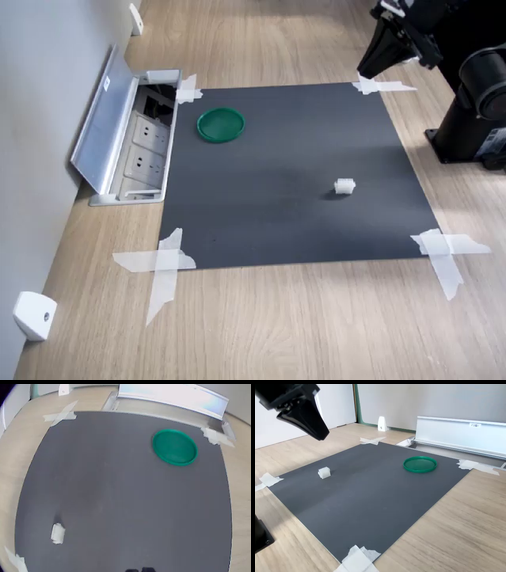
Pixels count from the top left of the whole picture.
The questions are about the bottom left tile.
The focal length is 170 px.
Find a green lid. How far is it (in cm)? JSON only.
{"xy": [174, 447], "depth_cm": 30.2}
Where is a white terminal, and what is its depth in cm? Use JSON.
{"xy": [58, 532], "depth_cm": 18.9}
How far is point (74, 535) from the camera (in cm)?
20.6
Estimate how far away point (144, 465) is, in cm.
27.4
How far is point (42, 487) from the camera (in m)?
0.227
